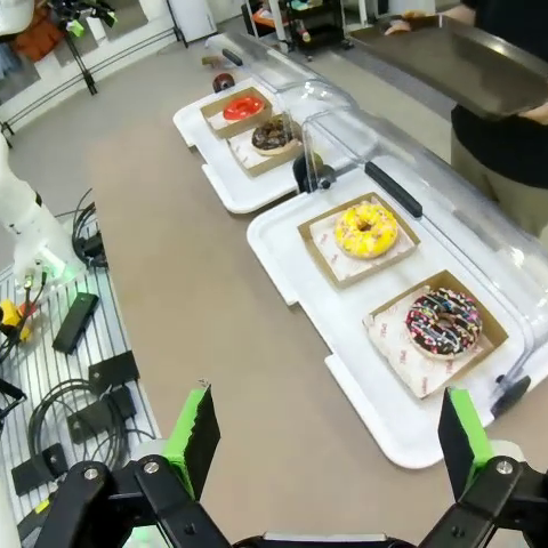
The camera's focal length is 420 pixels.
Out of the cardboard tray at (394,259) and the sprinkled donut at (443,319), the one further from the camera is the cardboard tray.
